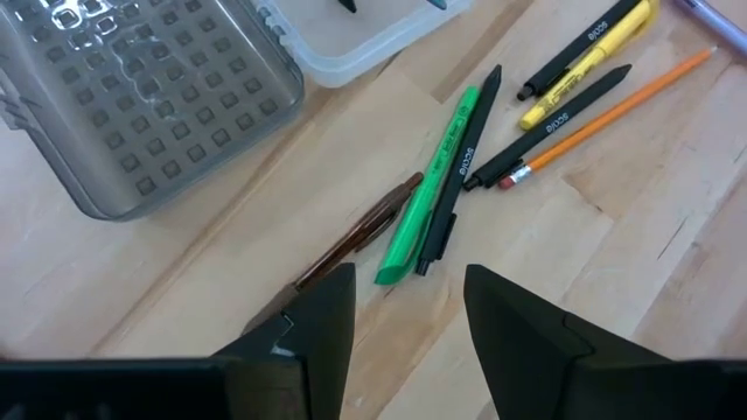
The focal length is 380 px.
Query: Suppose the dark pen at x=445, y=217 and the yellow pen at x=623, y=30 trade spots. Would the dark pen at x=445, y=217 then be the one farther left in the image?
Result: no
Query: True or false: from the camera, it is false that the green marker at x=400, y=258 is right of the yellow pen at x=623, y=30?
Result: true
